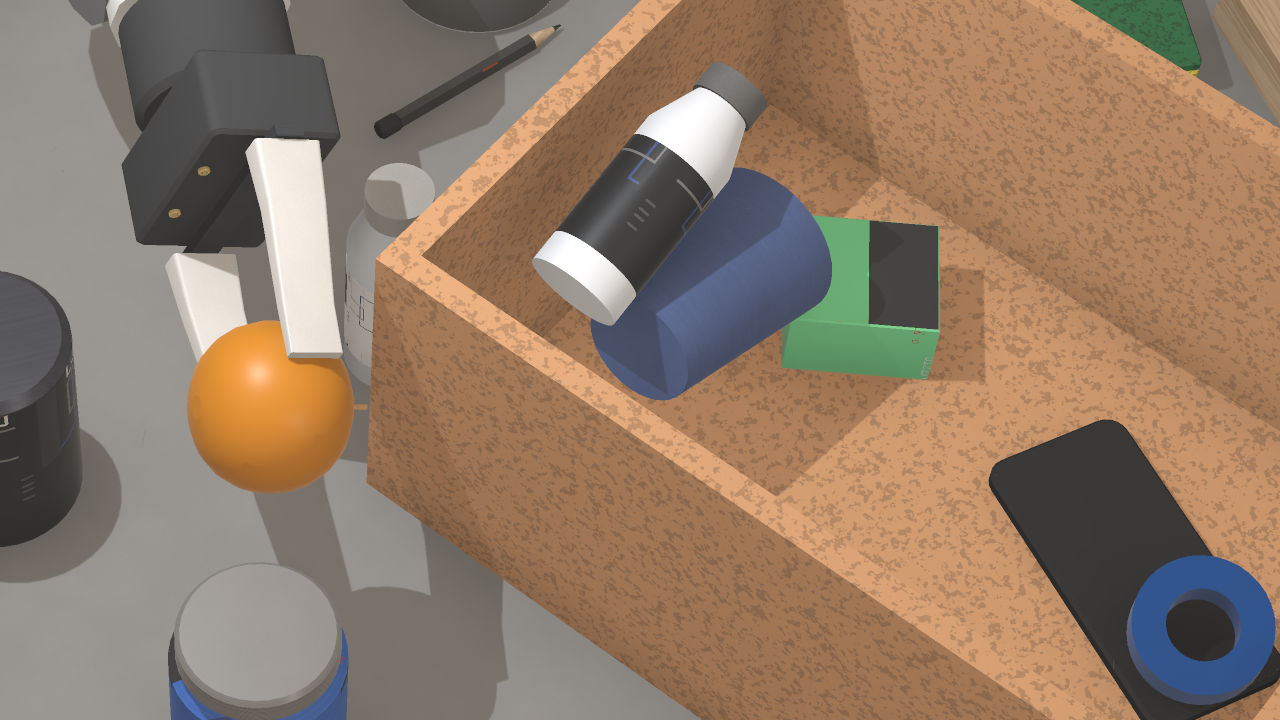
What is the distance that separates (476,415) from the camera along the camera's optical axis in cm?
146.4

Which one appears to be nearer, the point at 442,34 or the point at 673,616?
the point at 673,616

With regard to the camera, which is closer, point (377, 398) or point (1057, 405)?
point (377, 398)

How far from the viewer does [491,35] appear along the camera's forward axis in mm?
1717

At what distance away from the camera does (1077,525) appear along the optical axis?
1576mm

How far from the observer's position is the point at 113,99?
5.500 feet

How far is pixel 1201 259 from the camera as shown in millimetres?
1577

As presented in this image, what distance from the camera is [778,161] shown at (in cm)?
168.6

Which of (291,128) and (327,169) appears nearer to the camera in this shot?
(291,128)

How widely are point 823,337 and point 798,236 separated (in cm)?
7.3

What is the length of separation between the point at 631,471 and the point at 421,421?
4.88 inches

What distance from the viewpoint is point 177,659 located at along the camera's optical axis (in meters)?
1.375

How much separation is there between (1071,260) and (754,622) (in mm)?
296

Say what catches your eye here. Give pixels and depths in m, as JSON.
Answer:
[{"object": "jar", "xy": [258, 649], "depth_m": 1.375}]

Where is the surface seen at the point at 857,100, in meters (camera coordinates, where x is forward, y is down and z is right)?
(1.658, -0.121, 0.101)

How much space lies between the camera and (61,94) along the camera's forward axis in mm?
1675

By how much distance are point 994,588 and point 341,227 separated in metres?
0.345

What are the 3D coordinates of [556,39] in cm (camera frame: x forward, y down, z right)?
(171.9, -15.5, -4.0)
